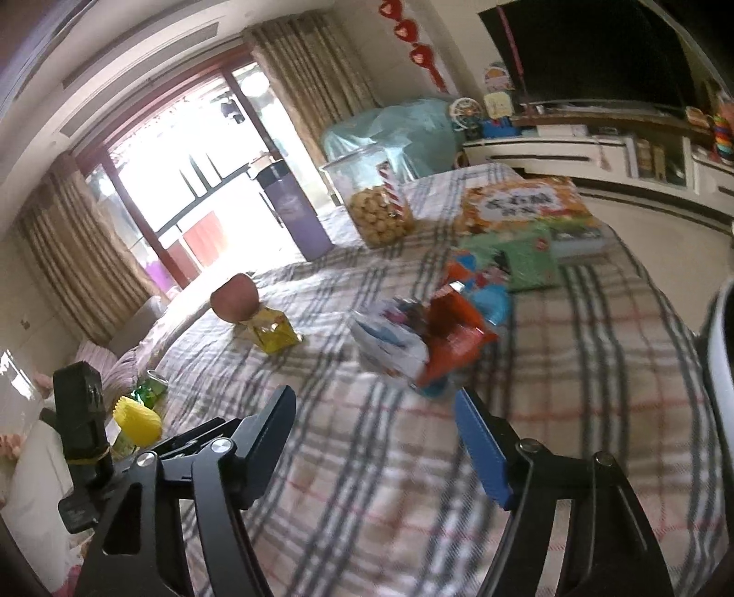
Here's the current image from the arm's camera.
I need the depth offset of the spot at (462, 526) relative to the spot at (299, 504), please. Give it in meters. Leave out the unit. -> -0.056
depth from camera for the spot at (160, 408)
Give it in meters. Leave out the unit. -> 0.372
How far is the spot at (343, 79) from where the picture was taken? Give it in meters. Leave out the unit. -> 1.930
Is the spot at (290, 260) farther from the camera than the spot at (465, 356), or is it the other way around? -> spot at (290, 260)
